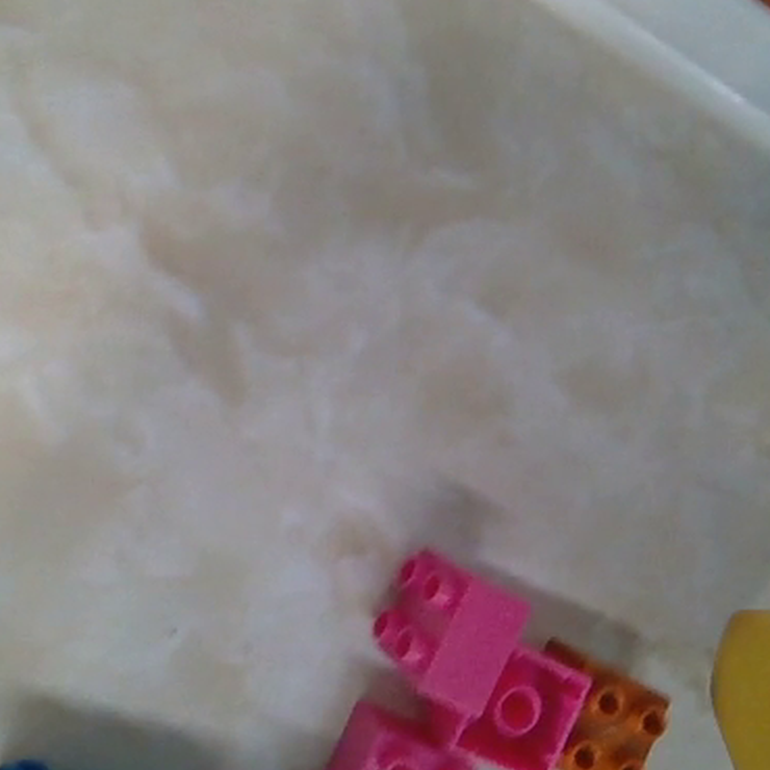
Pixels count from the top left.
To line the gripper up with the orange-brown lego at pixel 621,723 in its own frame, it must move 0.123 meters down.
To center on the orange-brown lego at pixel 621,723, the arm must translate right.
Depth-wise, along the approach, the pink brick at pixel 450,629 lies in front of the fingers by 0.083 meters.
The arm's lateral step to align the jaws with the pink brick at pixel 450,629 is 0.036 meters right.
